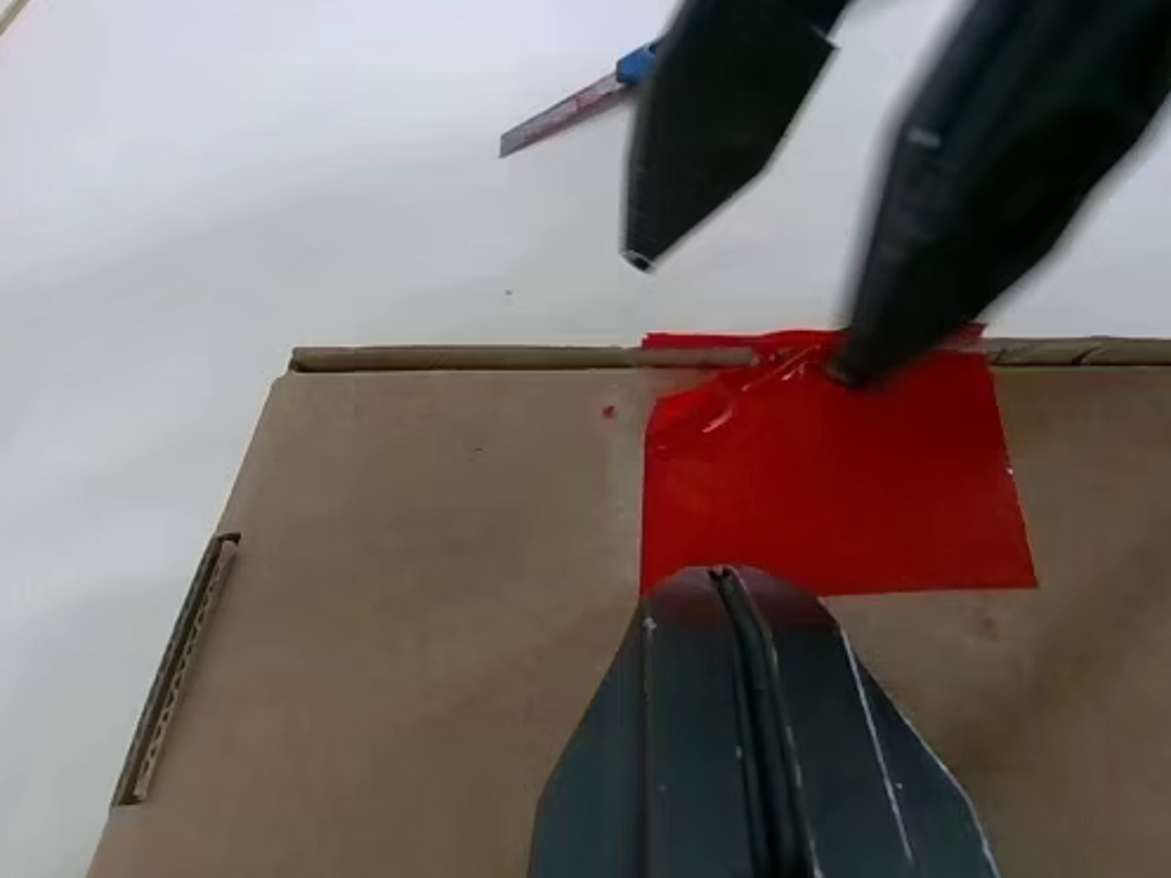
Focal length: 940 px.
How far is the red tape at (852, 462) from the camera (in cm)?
11.5
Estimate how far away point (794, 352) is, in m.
0.12
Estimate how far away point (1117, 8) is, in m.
0.09
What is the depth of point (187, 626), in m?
0.11
